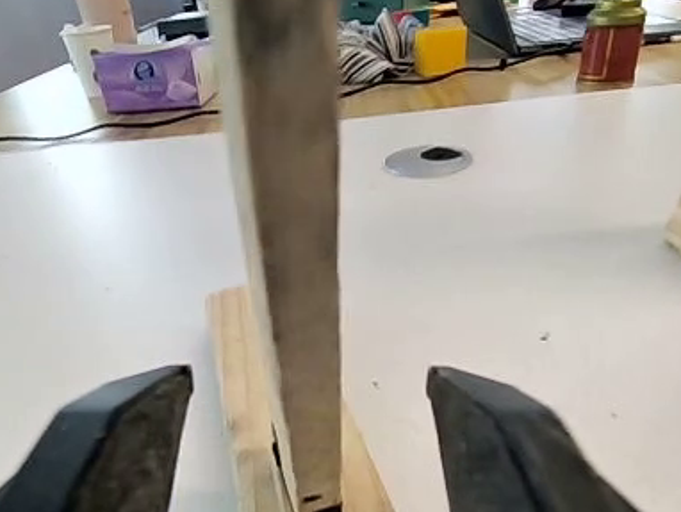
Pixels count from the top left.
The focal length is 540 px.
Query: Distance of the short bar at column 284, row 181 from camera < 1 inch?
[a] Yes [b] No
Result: [b] No
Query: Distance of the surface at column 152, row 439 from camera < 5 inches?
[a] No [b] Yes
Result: [b] Yes
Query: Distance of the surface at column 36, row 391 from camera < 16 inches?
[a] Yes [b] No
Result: [a] Yes
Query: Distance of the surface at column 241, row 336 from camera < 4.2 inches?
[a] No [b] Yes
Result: [a] No
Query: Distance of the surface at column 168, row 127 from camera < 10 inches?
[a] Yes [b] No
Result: [b] No
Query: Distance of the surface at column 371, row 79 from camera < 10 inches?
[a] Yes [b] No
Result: [b] No
